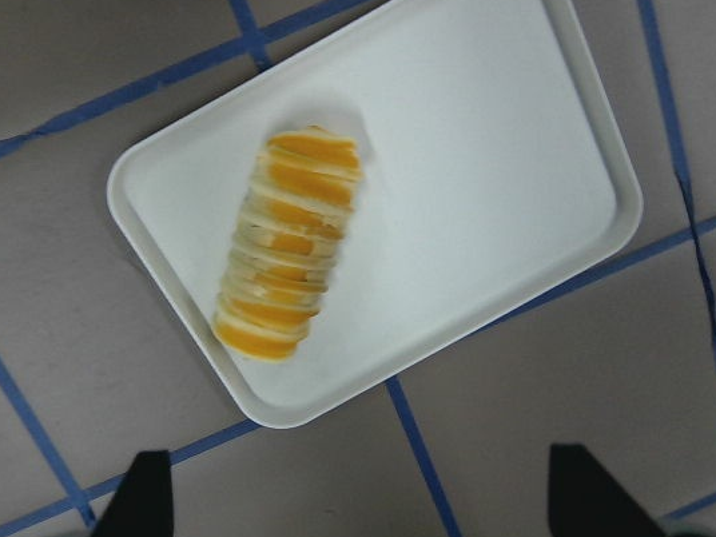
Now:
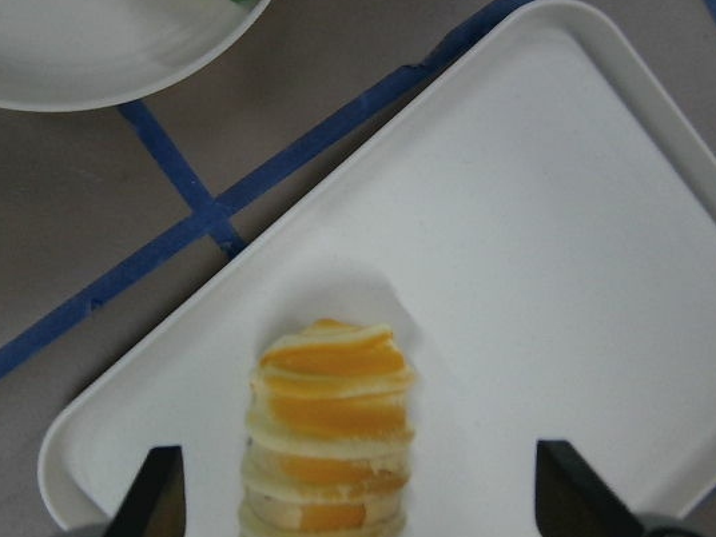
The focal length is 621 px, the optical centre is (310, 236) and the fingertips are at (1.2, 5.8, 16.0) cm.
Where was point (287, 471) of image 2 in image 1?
[270, 209]
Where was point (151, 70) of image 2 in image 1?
out of view
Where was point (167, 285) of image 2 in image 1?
[214, 81]
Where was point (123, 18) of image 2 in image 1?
out of view
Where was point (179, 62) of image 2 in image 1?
out of view
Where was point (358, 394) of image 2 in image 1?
[325, 173]
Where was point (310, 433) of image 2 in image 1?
[290, 189]
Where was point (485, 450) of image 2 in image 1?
[398, 240]
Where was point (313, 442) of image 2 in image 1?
[290, 194]
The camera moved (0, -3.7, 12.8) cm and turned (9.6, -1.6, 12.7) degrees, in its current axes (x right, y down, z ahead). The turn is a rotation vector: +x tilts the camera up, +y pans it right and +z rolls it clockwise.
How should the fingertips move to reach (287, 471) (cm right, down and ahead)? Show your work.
Match in image 1: (270, 209)
Lens distortion: small
With the camera's turn undone = (270, 209) rotated by (-9.6, 1.6, -12.7) degrees = (294, 320)
Parallax in y = 320 - 471 = -151 px
Pixels from centre = 320 - 236 = 84 px
Depth = (focal length * move down - pixels from centre * move ahead) / parallax = (621 * (-3.7) - 84 * 12.8) / (-151) = (-2297.7 - 1075.2) / (-151) = -3372.9 / (-151) = 22.3 cm
Right of the camera = (x - centre x) * depth / focal length = (287 - 310) * 22.3 / 621 = -0.8 cm
Down from the camera = (y - centre y) * depth / focal length = (471 - 236) * 22.3 / 621 = 8.4 cm
From the fingertips = (right, down, depth) - fingertips = (-0.8, 8.4, 22.3) - (1.2, 5.8, 16.0) = (-2.0, 2.6, 6.3) cm
Between the fingers? no
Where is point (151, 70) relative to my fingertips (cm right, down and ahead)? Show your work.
Match in image 1: out of view, so can't triangulate
Depth: about 23.4 cm
Right of the camera = (x - centre x) * depth / focal length = (151 - 310) * 23.4 / 621 = -6.0 cm
Down from the camera = (y - centre y) * depth / focal length = (70 - 236) * 23.4 / 621 = -6.3 cm
From the fingertips = (right, down, depth) - fingertips = (-6.0, -6.3, 23.4) - (1.2, 5.8, 16.0) = (-7.2, -12.1, 7.4) cm
Between the fingers? no
